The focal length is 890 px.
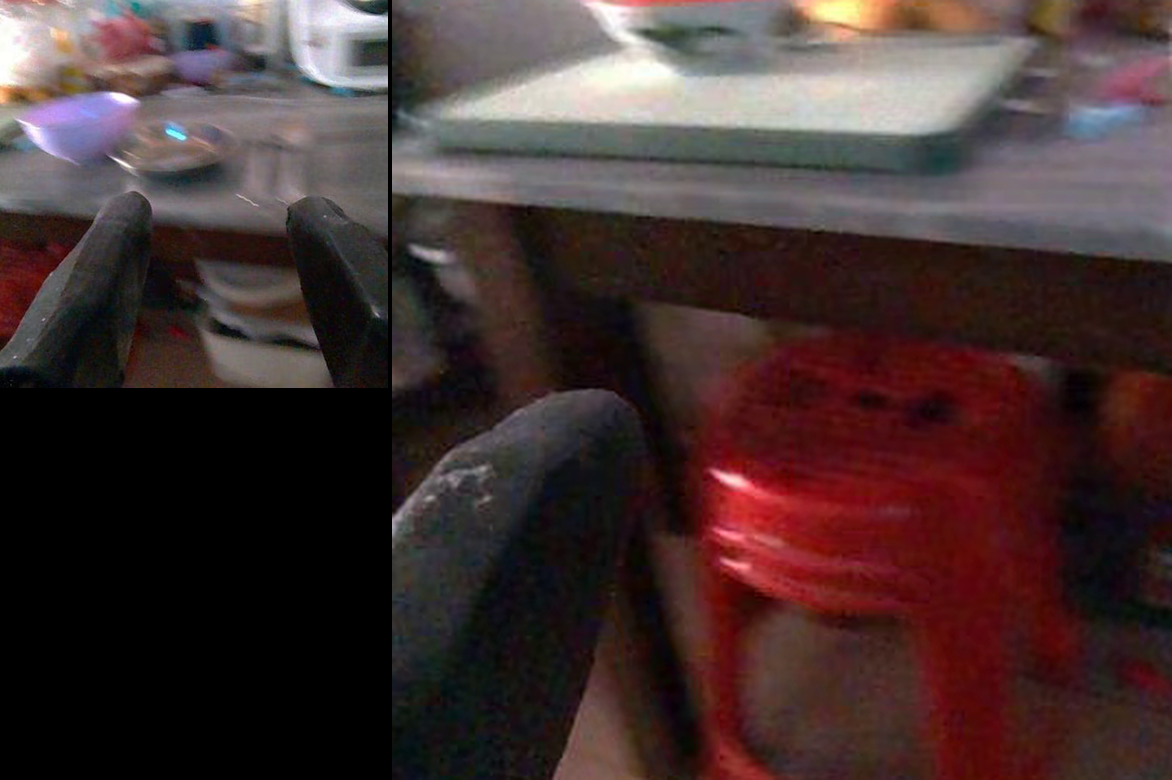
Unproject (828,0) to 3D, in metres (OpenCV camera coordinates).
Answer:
(0.036, -0.300, 0.683)

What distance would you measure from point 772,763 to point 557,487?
89.5cm

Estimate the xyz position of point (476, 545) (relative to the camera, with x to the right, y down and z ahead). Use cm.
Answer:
(-2.2, 1.1, 6.8)

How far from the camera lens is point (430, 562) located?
0.067 m

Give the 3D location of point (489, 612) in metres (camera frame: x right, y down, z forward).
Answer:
(-0.021, 0.016, 0.066)

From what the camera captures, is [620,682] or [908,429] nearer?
[908,429]

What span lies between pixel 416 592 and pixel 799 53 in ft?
1.965

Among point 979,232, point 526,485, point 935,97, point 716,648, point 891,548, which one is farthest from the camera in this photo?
point 716,648

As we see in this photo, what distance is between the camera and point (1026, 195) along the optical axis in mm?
387

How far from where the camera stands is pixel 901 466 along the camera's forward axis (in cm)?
61.6

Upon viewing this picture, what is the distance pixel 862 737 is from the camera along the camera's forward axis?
2.936 feet

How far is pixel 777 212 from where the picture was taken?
427 mm

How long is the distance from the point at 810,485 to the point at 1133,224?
0.328 m

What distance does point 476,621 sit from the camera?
6.4 cm

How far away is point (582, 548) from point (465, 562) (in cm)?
1.7

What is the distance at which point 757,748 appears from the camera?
90.6cm

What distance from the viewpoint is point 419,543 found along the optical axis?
0.226ft

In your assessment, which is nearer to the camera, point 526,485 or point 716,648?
point 526,485

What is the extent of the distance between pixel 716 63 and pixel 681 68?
0.024 m

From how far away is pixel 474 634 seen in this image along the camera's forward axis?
6.4 centimetres

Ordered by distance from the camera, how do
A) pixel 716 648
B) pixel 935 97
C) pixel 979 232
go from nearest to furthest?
pixel 979 232
pixel 935 97
pixel 716 648

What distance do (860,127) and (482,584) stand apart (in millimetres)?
407

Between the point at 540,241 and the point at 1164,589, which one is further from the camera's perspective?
the point at 1164,589
